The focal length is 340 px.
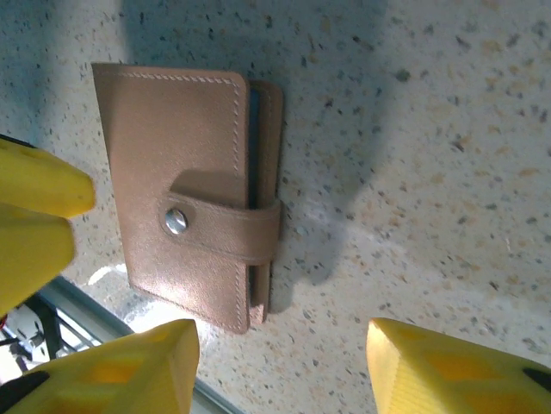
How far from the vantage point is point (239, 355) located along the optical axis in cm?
17.6

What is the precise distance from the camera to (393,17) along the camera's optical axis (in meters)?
0.090

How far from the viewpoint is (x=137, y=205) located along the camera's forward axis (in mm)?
142

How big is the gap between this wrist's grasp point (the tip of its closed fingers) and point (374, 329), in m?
0.025

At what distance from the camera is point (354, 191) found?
113 mm

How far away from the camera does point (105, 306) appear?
23.6 centimetres

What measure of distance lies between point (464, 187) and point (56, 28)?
19.1cm

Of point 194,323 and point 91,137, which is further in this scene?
point 91,137

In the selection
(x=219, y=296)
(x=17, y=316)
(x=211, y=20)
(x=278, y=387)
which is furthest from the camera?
(x=17, y=316)

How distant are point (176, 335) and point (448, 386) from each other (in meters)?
0.057

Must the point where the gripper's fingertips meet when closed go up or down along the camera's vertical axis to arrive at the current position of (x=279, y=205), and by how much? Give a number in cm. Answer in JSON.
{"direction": "up", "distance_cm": 3.6}

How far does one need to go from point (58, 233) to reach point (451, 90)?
0.393ft

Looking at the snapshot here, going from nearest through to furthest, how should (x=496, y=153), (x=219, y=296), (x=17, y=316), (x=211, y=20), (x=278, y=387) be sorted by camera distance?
(x=496, y=153)
(x=211, y=20)
(x=219, y=296)
(x=278, y=387)
(x=17, y=316)

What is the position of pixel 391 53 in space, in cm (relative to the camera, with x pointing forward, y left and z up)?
(9.3, -3.2, 4.3)

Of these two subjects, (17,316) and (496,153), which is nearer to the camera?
(496,153)

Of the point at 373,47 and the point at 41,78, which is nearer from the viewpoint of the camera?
the point at 373,47

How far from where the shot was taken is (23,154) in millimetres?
142

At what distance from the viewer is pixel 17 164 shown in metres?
0.135

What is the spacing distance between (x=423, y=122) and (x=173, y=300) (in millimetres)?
127

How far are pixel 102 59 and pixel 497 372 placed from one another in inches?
7.08

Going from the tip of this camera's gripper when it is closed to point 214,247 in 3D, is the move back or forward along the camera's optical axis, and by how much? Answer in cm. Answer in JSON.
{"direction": "forward", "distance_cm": 3.2}

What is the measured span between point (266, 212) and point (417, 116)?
0.183ft

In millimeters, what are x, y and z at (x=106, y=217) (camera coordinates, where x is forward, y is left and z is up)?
(196, 100, -4)

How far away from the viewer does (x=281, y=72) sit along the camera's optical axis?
111 millimetres

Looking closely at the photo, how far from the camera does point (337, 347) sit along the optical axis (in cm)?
14.0

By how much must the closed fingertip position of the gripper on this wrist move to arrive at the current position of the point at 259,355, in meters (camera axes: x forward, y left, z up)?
(0.075, 0.010, -0.038)

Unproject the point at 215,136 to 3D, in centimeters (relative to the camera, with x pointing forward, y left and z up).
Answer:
(11.0, 2.0, 2.4)
